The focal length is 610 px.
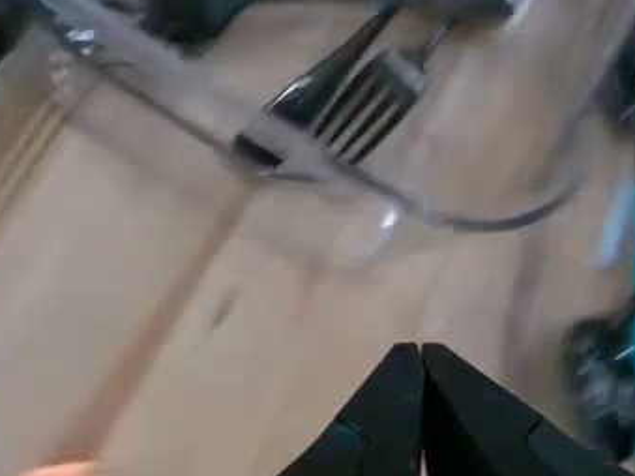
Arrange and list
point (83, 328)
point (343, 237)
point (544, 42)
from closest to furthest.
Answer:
point (83, 328) < point (343, 237) < point (544, 42)

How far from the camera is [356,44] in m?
0.239

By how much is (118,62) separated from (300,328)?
111 millimetres

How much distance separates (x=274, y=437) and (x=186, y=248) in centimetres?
6.9

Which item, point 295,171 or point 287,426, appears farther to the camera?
point 295,171

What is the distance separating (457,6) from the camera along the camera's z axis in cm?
25.4

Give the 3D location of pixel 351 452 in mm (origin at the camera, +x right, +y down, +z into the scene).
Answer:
(4, 23, 65)

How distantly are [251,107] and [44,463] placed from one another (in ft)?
0.441

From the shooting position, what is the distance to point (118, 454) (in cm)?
18.8

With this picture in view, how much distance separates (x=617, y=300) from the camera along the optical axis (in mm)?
235

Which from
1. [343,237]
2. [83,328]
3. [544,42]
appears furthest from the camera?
[544,42]

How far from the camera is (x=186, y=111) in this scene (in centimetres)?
21.9

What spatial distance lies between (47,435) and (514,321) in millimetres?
163

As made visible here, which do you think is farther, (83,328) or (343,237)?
(343,237)

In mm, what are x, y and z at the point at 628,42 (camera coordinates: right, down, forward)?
(138, -87, 262)

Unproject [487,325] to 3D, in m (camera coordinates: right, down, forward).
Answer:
(0.064, 0.033, 0.222)

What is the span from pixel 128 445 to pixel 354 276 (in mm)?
92

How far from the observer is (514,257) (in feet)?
0.757

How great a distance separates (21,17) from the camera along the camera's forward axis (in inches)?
8.34

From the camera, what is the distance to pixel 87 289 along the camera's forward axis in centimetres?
19.8

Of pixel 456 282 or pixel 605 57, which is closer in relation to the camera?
pixel 456 282

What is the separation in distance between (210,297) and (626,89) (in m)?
0.195

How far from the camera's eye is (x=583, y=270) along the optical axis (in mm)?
235
